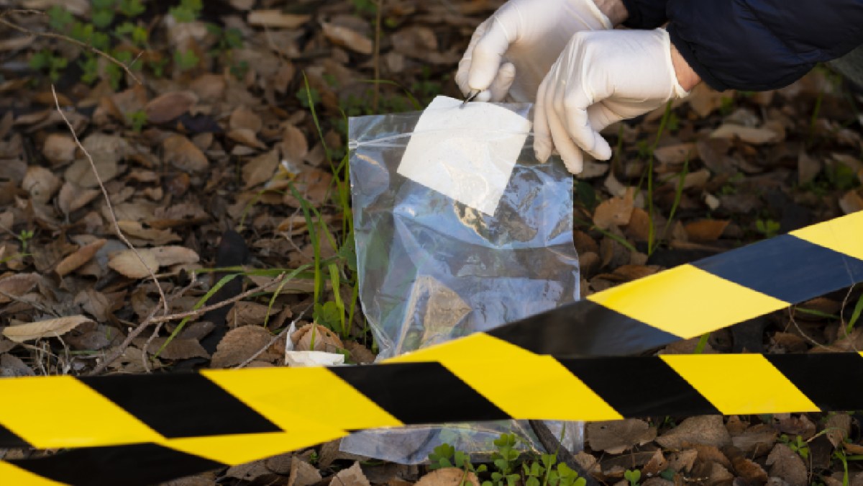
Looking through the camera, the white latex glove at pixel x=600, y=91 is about 108 cm away.
